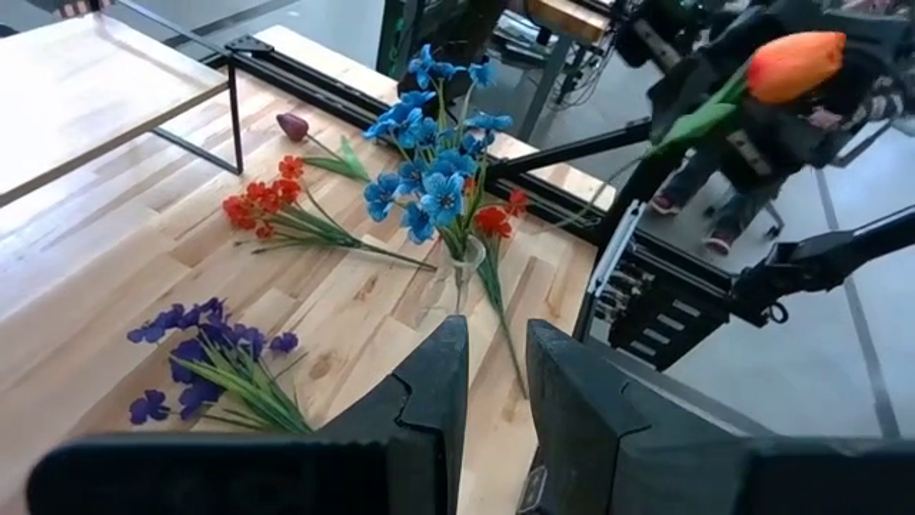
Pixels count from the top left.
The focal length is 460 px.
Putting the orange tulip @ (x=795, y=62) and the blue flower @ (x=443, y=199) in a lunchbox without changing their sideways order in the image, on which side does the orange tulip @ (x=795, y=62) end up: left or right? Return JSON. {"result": "right"}
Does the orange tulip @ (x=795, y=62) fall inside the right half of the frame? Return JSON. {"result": "yes"}
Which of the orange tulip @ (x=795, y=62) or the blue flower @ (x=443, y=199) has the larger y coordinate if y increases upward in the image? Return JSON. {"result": "the orange tulip"}
